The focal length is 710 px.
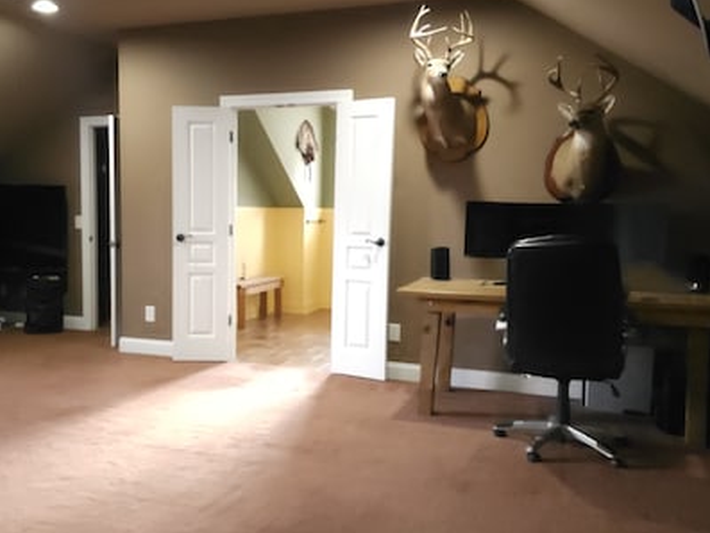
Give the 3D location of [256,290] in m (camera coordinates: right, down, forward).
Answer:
(-1.03, 0.25, 7.37)

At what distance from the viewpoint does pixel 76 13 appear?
5.04 m

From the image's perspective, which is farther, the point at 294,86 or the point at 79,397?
the point at 294,86

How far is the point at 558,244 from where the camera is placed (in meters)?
3.31

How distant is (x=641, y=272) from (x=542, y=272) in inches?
59.8

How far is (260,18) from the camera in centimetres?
529

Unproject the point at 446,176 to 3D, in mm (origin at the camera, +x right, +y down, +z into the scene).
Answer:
(608, -611, 4950)

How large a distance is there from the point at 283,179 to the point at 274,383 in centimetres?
357

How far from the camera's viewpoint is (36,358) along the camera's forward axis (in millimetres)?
5413

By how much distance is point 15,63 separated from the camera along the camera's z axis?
5782 millimetres

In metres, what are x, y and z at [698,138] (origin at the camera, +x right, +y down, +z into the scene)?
(2.02, -0.76, 4.49)

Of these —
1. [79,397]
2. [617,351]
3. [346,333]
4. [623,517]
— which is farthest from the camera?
[346,333]

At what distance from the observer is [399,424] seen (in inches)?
156

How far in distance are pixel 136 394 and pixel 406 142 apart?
8.16ft

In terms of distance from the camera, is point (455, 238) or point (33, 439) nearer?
point (33, 439)

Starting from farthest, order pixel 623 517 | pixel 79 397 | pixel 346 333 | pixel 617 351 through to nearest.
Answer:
pixel 346 333
pixel 79 397
pixel 617 351
pixel 623 517

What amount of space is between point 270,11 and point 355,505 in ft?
12.0

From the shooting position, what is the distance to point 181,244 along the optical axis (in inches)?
216

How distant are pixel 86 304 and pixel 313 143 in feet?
10.8

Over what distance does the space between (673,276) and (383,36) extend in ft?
8.00

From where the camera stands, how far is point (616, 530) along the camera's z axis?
8.92 ft

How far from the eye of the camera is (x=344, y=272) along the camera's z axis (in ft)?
16.8
